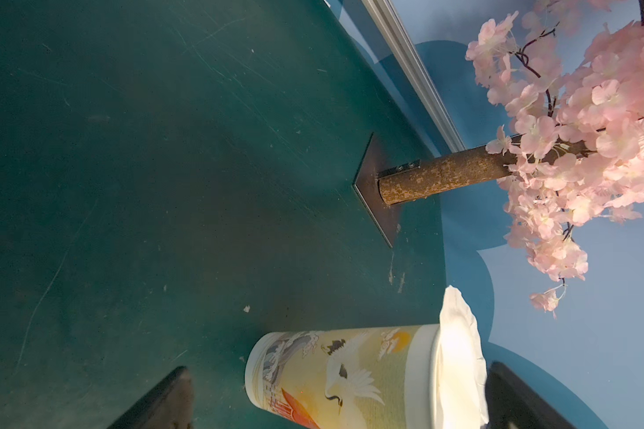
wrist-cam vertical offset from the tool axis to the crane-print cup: 10 cm down.
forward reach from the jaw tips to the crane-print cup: 5 cm.
